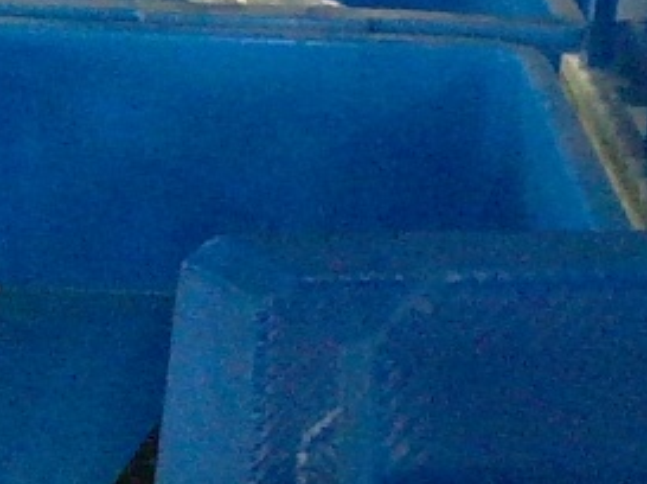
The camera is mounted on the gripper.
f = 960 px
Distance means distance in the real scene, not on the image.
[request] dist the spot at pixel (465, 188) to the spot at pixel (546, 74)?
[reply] The spot at pixel (546, 74) lies at a distance from the spot at pixel (465, 188) of about 8.2 centimetres.
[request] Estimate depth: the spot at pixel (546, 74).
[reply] The spot at pixel (546, 74) lies at roughly 44.0 centimetres from the camera.
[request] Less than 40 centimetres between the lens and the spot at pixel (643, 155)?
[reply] no
